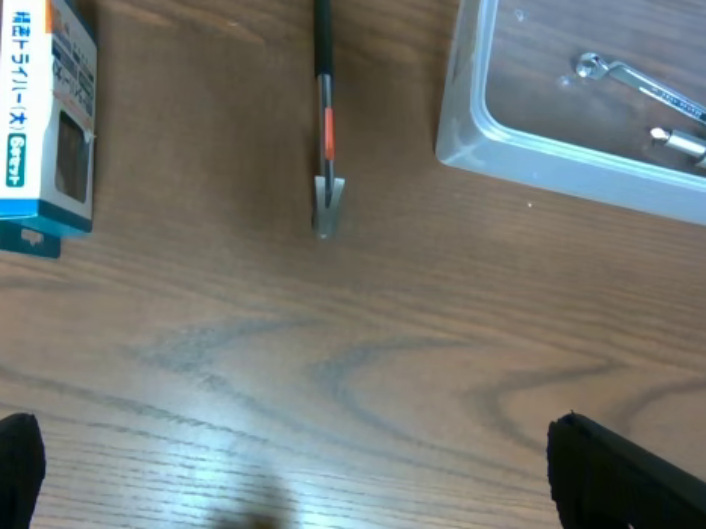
1. what is distance of the spot at 247,260 to the camera
Around 32.0 cm.
2. Find a blue-and-white box. Give the pixel, then the depth in centimetres.
50,120, 23.9 cm
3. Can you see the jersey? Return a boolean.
false
4. depth of the spot at 40,458
Roughly 8.9 cm.
